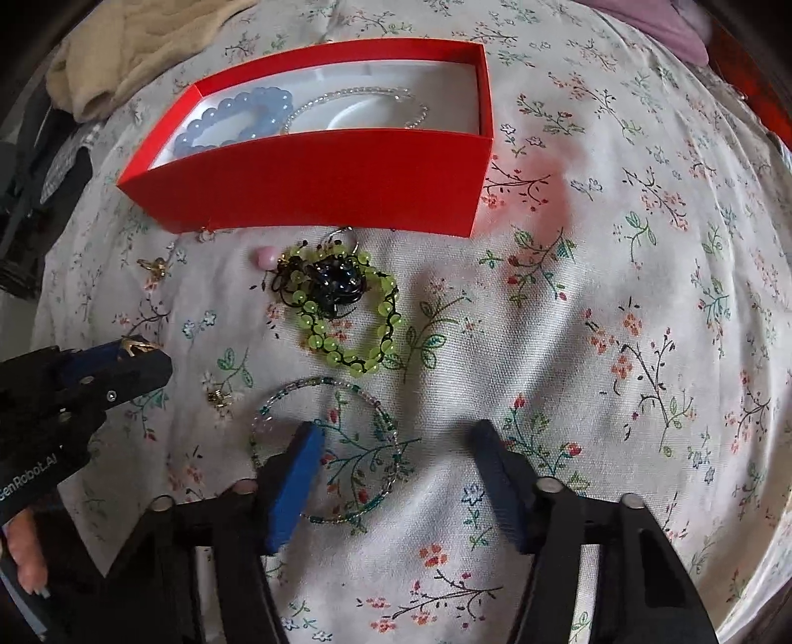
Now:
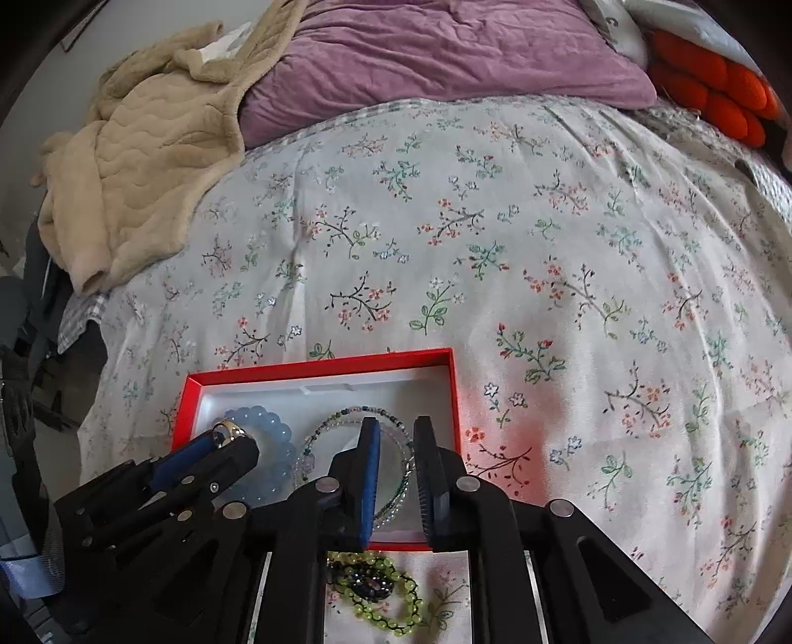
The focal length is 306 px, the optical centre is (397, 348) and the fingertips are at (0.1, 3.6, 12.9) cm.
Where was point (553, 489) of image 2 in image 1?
[576, 208]
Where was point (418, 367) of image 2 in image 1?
[444, 61]
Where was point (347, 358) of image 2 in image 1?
[373, 40]
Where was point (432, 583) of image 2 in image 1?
[418, 295]
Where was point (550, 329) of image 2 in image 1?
[569, 107]
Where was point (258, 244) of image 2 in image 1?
[288, 34]
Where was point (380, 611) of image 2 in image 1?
[336, 338]
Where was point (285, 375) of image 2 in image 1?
[301, 63]
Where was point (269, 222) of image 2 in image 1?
[305, 17]
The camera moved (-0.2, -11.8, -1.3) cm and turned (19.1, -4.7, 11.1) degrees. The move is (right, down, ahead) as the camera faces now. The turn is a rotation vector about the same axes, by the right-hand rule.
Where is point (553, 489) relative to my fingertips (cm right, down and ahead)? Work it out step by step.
Same point in image 1: (576, 208)
Lens distortion: too large to triangulate
Estimated depth ~ 14.0 cm
Right of the camera ~ 8.6 cm
Down from the camera ~ 7.8 cm
From the fingertips = (right, down, depth) - fingertips = (8.6, 7.8, 14.0) - (0.1, 3.6, 12.9) = (8.5, 4.2, 1.1) cm
If I closed now, would that point be between the fingertips? no
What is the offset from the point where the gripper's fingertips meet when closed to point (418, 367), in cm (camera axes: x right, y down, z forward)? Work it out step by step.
Same point in image 1: (444, 61)
Lens distortion: too large to triangulate
Estimated depth ~ 15.6 cm
Right of the camera = (x - centre x) * depth / focal length = (418 - 397) * 15.6 / 306 = 1.1 cm
Down from the camera = (y - centre y) * depth / focal length = (367 - 348) * 15.6 / 306 = 1.0 cm
From the fingertips = (right, down, depth) - fingertips = (1.1, 1.0, 15.6) - (0.1, 3.6, 12.9) = (1.0, -2.6, 2.7) cm
If I closed now, would that point be between the fingertips? no
